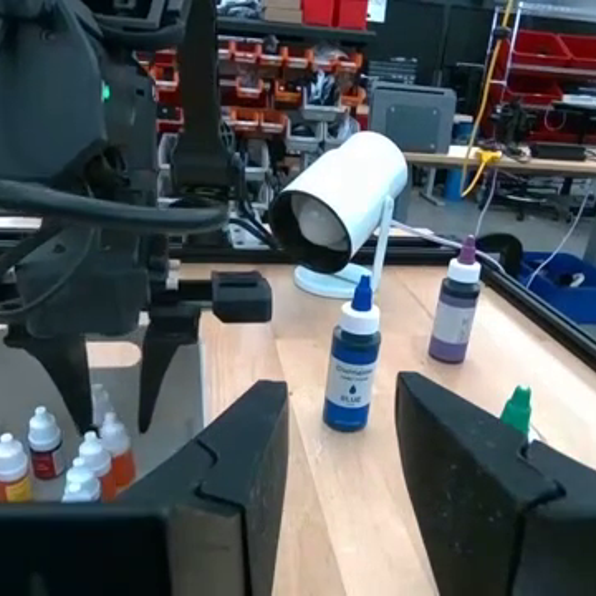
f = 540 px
Q1. If rows were numbered upward starting from the bottom edge, which of the purple bottle at (459, 295) or the white lamp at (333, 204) would be in a lower-numbered row? Return JSON.
A1. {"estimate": "the purple bottle"}

Q2. If the arm on the image's left takes whichever of the two is further left, which does it take, the white cap at (10, 457) or the purple bottle at (459, 295)? Return JSON.
A2. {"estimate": "the white cap"}

Q3. Would turning the camera left reduce the error in centring the white cap at (10, 457)? Return JSON.
A3. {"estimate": "yes"}

Q4. If the purple bottle at (459, 295) were slid straight toward the white lamp, would it move left or right across the image? Return JSON.
A4. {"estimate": "left"}

